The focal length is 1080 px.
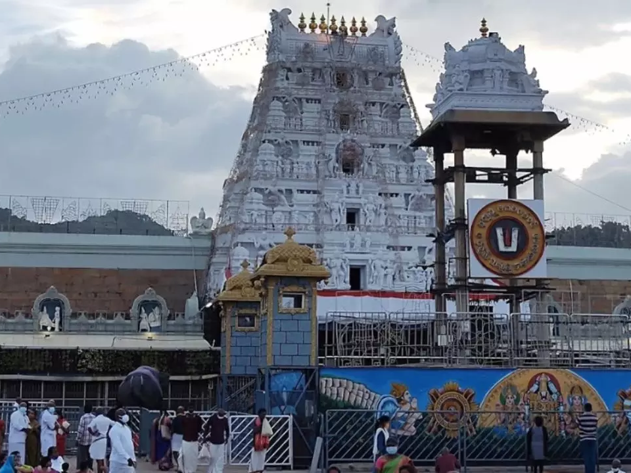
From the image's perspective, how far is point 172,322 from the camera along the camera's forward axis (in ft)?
154

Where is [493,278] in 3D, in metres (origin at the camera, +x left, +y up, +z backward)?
(-4.12, -0.98, -24.90)

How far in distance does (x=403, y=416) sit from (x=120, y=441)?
6923 millimetres

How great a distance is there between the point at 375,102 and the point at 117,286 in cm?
1502

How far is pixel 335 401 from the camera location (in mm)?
20685

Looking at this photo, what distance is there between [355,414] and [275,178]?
96.8 ft

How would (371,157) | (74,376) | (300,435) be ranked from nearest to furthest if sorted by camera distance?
1. (300,435)
2. (74,376)
3. (371,157)

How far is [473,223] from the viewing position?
24.9 m

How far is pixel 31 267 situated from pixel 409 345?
3187cm

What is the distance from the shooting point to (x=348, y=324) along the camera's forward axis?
2312 cm

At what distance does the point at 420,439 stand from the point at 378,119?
105 feet

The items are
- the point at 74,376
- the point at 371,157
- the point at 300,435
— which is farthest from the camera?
the point at 371,157

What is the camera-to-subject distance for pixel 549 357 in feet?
77.5

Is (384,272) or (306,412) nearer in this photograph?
(306,412)

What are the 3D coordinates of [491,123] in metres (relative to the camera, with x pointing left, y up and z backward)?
(-4.26, 2.72, -25.93)

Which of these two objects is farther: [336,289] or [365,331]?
[336,289]

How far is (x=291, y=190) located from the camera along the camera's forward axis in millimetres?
49511

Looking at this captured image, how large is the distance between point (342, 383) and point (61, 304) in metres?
30.2

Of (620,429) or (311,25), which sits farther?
(311,25)

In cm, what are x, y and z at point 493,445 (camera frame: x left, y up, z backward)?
(-347, -407, -2088)

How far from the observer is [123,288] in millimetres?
50548

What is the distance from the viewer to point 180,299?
51057mm

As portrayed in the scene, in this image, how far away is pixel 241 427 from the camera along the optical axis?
21.3 m
